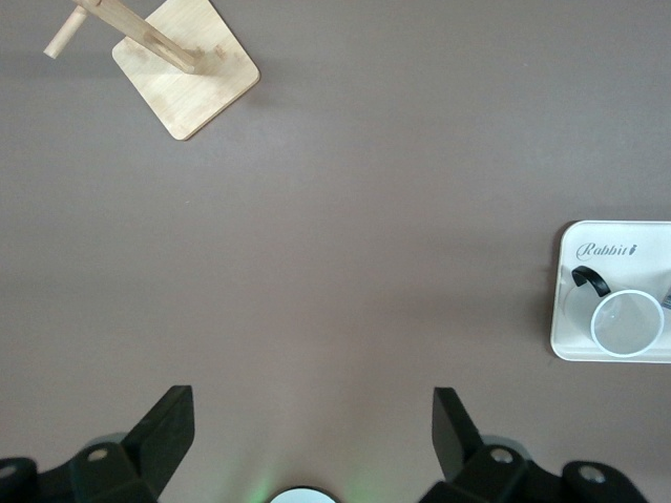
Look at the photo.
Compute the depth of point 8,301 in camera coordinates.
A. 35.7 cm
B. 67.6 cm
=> B
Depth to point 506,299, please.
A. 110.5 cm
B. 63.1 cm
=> B
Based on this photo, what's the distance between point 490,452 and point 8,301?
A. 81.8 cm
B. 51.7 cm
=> A
